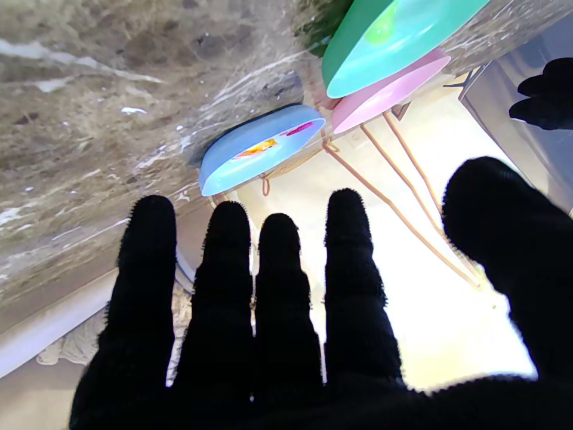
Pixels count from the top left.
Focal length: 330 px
Question: the depth at point (88, 190)?
Answer: About 232 mm

Question: closest to cam between point (64, 112) and point (409, 32)?
Answer: Point (64, 112)

Question: Estimate depth: point (52, 299).
Answer: About 466 mm

Question: What distance separates point (102, 237) from point (52, 299)?
Answer: About 178 mm

Question: Find which of point (102, 237) and point (31, 19) lies farther from the camera.
Answer: Point (102, 237)

Question: Tell me the distance from the viewpoint to point (243, 51).
Answer: About 170 mm

